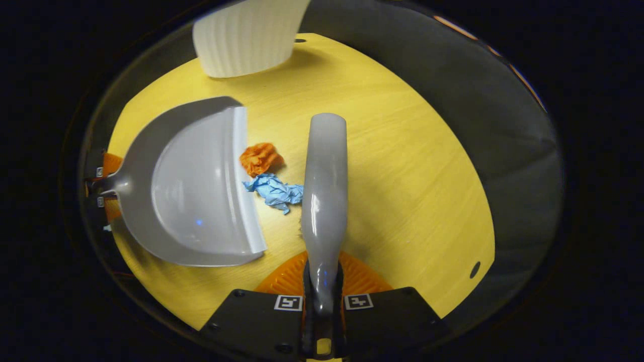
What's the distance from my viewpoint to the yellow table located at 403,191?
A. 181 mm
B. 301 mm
A. 181 mm
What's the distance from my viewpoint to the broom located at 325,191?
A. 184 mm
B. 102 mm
B. 102 mm
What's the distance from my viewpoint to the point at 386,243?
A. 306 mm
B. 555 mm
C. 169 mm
C. 169 mm
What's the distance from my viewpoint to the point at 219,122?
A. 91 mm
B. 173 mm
B. 173 mm
